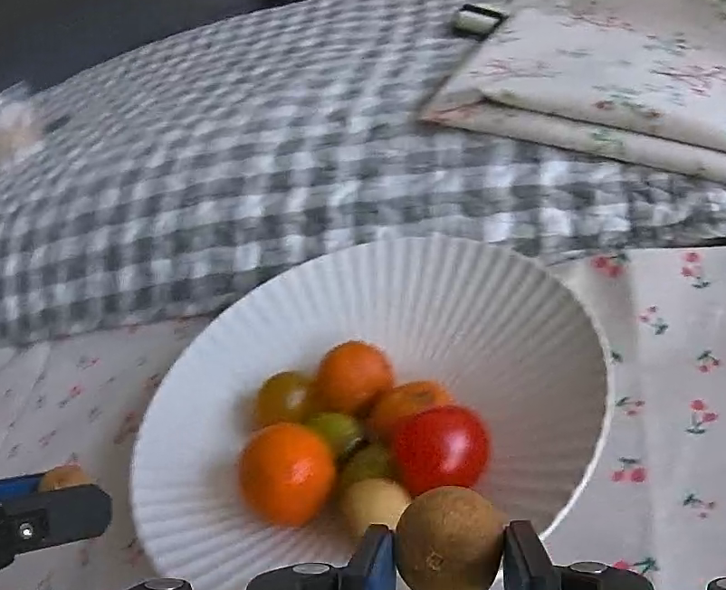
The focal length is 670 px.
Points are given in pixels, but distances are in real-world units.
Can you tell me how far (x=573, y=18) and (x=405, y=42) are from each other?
6.20 inches

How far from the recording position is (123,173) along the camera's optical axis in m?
0.488

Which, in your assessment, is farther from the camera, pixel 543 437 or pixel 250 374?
pixel 250 374

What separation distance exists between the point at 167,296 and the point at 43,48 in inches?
29.82

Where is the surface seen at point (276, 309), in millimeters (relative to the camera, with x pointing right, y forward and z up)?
(-46, 356, -7)

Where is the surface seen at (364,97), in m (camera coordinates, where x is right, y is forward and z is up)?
(-0.002, 0.472, 0.142)

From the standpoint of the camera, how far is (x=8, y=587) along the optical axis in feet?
1.026

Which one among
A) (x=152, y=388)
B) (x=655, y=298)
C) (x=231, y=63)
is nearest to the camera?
(x=655, y=298)

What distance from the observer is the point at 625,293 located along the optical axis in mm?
306

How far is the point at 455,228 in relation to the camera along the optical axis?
0.365 m

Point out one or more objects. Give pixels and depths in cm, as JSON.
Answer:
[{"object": "red tomato", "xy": [441, 448], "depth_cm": 24.4}, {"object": "white ribbed bowl", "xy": [504, 303], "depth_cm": 31.1}]

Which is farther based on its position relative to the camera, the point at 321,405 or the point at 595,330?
the point at 321,405

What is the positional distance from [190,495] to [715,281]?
26.5 cm

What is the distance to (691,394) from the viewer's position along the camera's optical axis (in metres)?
0.271

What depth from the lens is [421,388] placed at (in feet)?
0.934

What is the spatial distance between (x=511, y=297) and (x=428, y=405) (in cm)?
7.0

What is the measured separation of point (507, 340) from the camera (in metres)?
0.300

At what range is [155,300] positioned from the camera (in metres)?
0.430
